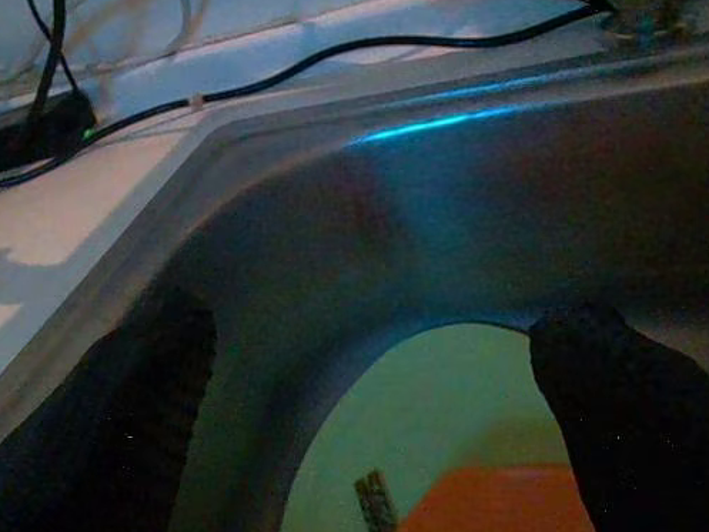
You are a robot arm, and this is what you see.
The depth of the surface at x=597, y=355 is 0.084 metres.
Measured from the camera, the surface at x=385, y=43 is 0.377 metres away.
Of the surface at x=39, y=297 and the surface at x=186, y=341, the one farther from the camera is the surface at x=39, y=297.
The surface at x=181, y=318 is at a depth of 0.090 metres.
